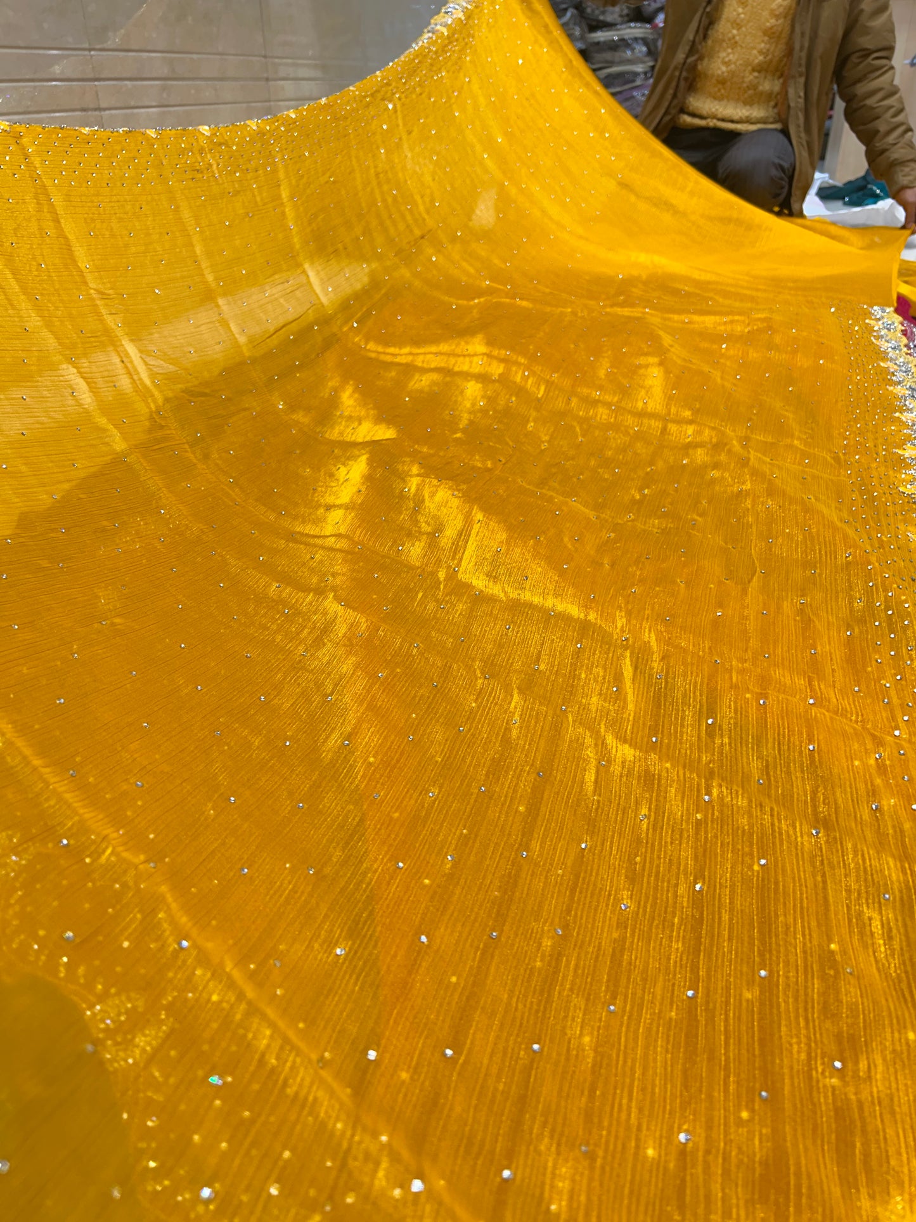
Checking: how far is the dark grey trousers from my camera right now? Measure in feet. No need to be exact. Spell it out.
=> Ten feet.
